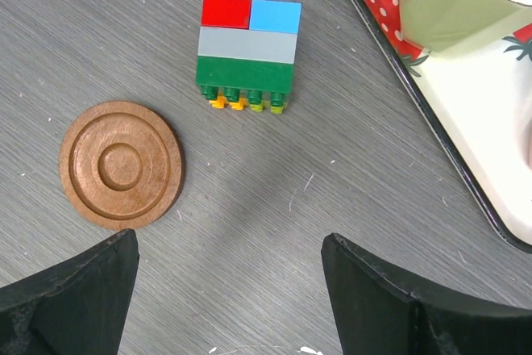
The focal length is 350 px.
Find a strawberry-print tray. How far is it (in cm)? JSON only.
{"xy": [485, 92], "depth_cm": 26.9}
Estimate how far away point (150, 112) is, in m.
0.287
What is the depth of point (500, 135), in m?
0.271
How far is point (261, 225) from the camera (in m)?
0.298
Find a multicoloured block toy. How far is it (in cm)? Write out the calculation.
Location: (248, 28)
Opposite edges: (198, 50), (293, 58)
Apparent size = sqrt((293 - 198)**2 + (58 - 50)**2) = 95 px
Actual size ~ 6.2 cm
Distance from the camera = focal length * actual size / apparent size = 350 * 6.2 / 95 = 22.8 cm
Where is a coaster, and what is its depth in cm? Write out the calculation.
Location: (120, 149)
Opposite edges: (60, 168), (182, 161)
Apparent size = sqrt((182 - 60)**2 + (168 - 161)**2) = 122 px
Actual size ~ 10.8 cm
Distance from the camera = focal length * actual size / apparent size = 350 * 10.8 / 122 = 31.0 cm
